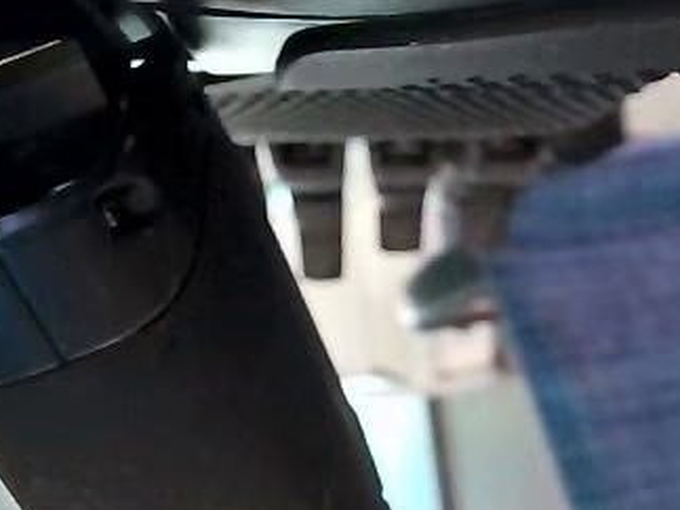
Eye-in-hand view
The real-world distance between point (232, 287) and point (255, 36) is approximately 2 centimeters.
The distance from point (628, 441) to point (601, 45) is 19 centimeters.
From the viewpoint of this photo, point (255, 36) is 6 centimeters away.
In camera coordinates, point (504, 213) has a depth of 16 centimeters.
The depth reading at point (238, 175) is 6 centimeters.
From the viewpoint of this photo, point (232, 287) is 6 centimeters away.
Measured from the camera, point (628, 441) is 22 centimeters away.
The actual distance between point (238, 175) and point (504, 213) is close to 11 centimeters.
